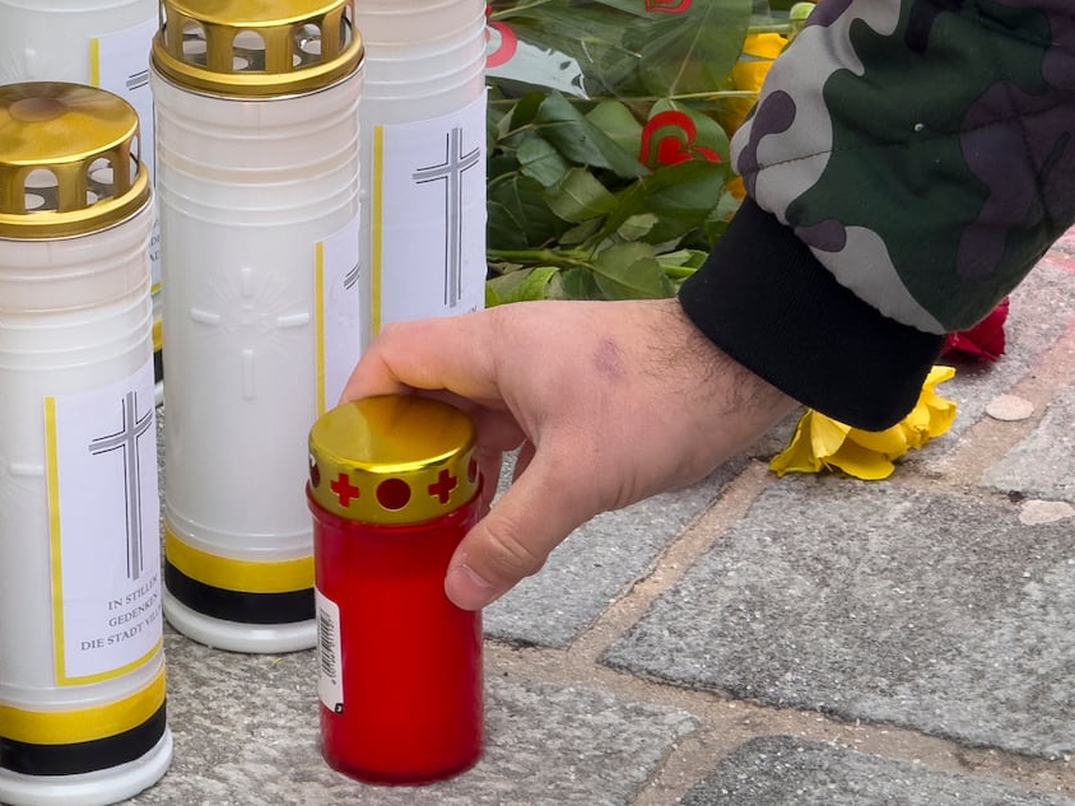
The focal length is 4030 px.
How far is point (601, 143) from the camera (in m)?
1.873
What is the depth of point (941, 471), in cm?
173.7
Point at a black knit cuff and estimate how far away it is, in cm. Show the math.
Location: (806, 326)
Edge pixels: (708, 259), (915, 404)
Size in pixels = √((915 − 708)² + (404 − 259)²) = 253 px
Real size ≈ 8.3 cm
Distance = focal length × real size ÷ size in pixels = 4030 × 8.3 ÷ 253 = 132.2 cm
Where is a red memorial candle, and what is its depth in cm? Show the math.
Location: (395, 588)
Edge pixels: (386, 397), (403, 781)
Size in pixels = √((403 − 386)² + (781 − 397)²) = 384 px
Real size ≈ 13.8 cm
Distance = focal length × real size ÷ size in pixels = 4030 × 13.8 ÷ 384 = 144.8 cm
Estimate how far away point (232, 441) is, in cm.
153.8
